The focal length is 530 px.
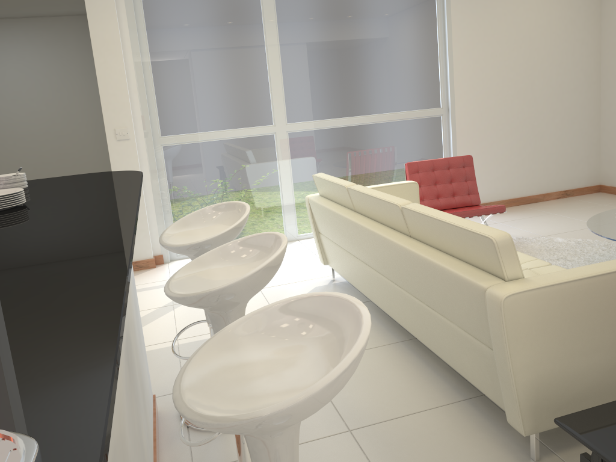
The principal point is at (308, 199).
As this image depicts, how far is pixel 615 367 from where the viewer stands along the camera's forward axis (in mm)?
2085

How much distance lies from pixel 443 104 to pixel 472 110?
1.18ft

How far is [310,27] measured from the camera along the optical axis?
5.56 meters

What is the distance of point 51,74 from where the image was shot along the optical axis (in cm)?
856

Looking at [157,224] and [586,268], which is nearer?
[586,268]

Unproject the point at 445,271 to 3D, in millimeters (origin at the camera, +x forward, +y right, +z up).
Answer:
(2260, 583, -306)

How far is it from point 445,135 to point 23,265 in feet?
18.5

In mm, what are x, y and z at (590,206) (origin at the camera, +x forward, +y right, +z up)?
(6135, 3254, -82)

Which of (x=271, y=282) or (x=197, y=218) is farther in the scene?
(x=271, y=282)

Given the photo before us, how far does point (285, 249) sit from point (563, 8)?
5.99 metres

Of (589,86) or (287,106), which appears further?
(589,86)

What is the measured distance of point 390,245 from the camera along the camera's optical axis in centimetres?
278

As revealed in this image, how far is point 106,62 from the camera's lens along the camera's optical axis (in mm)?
4920

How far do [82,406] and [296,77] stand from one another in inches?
209

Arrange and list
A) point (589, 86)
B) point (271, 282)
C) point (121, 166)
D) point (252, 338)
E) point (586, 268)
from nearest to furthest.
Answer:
point (252, 338) → point (586, 268) → point (271, 282) → point (121, 166) → point (589, 86)

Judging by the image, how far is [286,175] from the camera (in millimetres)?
5709

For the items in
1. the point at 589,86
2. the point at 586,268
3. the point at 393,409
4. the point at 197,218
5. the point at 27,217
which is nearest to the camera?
the point at 27,217

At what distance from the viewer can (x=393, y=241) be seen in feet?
8.99

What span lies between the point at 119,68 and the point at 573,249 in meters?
4.40

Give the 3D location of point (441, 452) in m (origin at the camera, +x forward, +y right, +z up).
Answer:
(2.21, 0.55, -1.05)

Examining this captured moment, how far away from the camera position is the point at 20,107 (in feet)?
27.9

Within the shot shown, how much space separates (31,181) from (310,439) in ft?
5.99

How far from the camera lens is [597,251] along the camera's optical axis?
451cm
